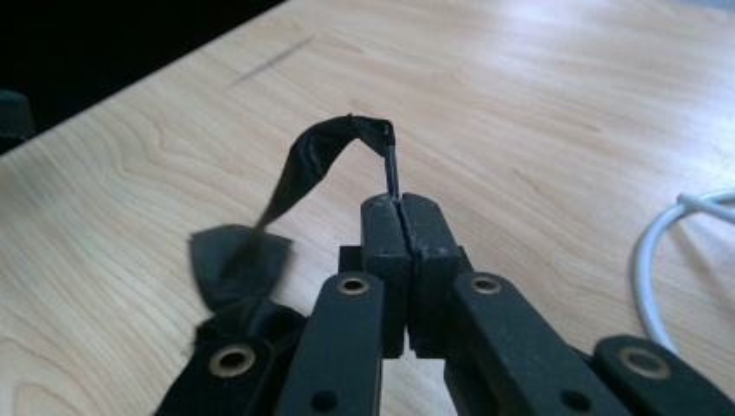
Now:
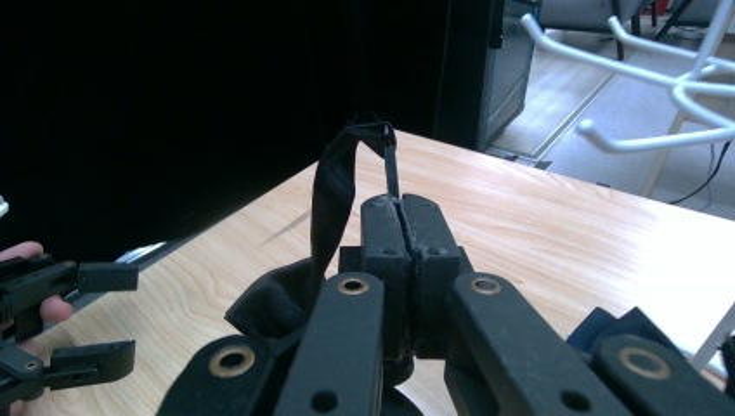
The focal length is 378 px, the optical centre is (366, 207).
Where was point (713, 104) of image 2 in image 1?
out of view
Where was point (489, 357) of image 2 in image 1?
on the gripper
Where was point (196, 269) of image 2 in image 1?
[136, 119]
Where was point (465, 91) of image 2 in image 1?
out of view
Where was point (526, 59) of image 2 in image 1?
out of view
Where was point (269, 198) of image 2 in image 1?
[239, 33]
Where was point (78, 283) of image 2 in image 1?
out of view
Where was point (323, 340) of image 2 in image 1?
on the gripper
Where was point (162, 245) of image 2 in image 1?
hidden
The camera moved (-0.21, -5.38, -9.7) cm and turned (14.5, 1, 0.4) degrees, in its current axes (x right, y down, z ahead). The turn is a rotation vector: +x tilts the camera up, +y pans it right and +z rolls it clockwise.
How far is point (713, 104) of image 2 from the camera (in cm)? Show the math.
Same point in image 1: out of view, so can't triangulate
Depth ≈ 111.7 cm
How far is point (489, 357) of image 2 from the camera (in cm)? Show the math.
Same point in image 1: it moves with the camera, so can't triangulate
Depth ≈ 5.7 cm
